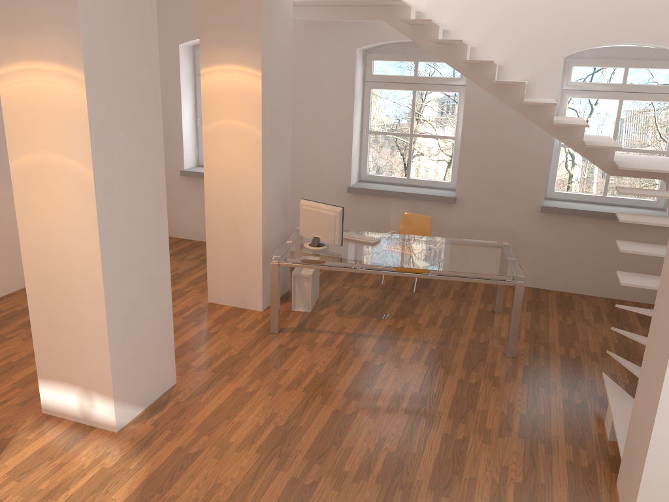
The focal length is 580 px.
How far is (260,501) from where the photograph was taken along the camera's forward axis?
3.32m

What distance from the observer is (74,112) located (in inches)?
130

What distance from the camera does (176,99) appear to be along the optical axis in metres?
7.74

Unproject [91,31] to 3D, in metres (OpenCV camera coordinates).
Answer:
(-1.35, -1.22, 3.22)

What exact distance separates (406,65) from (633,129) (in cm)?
331

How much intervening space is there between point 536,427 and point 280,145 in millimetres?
3485

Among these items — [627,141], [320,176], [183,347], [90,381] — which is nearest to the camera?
[90,381]

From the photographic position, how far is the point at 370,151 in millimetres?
9224

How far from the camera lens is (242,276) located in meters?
5.88

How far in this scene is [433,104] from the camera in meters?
8.71

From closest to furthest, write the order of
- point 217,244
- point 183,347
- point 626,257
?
1. point 183,347
2. point 217,244
3. point 626,257

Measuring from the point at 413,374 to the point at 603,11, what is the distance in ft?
13.7

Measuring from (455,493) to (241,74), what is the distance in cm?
390

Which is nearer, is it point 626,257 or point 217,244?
point 217,244

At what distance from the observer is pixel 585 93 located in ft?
21.1

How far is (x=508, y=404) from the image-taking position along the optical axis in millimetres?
4387

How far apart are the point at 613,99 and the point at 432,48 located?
2153 mm

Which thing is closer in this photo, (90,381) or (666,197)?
(90,381)

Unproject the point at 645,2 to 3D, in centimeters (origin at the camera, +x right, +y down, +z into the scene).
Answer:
(308, -246, 574)

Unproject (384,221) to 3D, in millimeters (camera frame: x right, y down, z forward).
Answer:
(625, -372, 7249)

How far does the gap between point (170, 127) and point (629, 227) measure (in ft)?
19.2

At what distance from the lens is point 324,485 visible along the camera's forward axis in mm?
3467

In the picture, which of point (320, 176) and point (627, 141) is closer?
point (320, 176)
